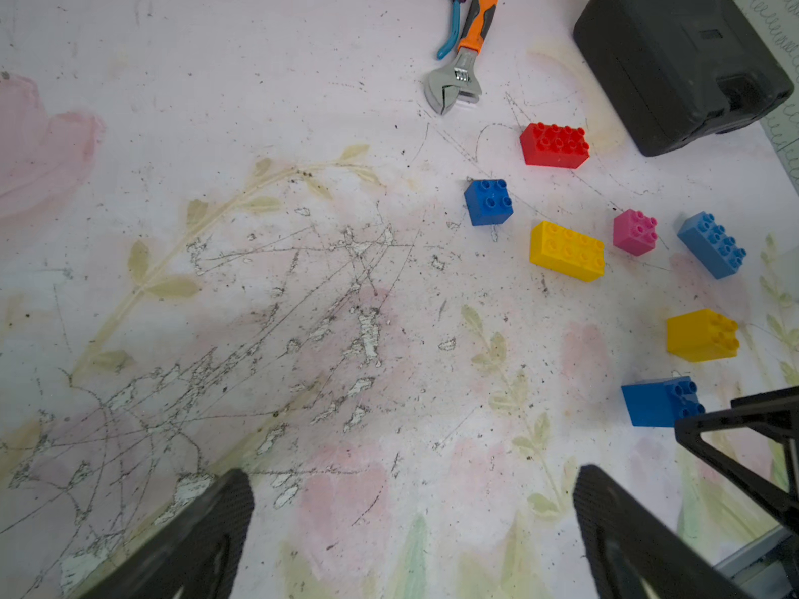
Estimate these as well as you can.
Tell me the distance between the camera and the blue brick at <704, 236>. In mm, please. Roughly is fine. Approximately 362 millimeters.
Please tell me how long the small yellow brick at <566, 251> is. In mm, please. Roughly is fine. Approximately 67 millimeters.
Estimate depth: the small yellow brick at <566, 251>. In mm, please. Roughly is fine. Approximately 295 millimeters.
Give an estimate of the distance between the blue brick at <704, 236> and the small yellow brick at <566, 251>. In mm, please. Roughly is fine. Approximately 191 millimeters.
